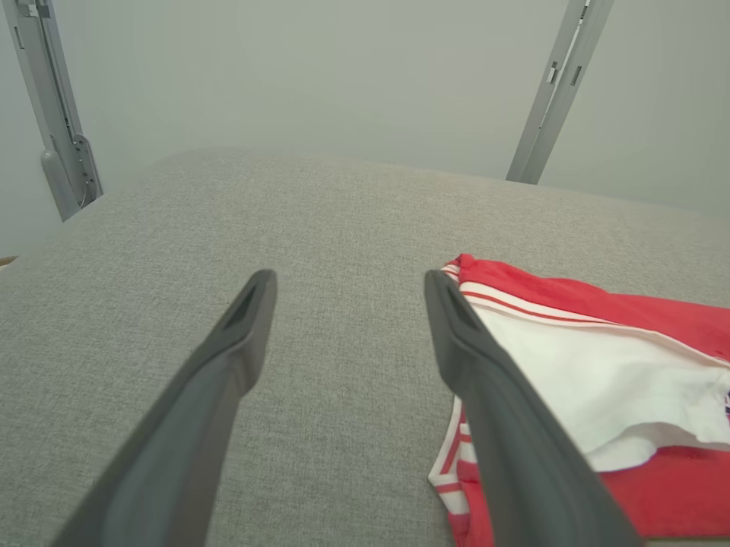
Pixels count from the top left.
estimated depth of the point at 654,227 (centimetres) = 43.8
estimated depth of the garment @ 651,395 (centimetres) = 18.4
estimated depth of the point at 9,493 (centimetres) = 15.6
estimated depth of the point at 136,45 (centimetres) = 67.4
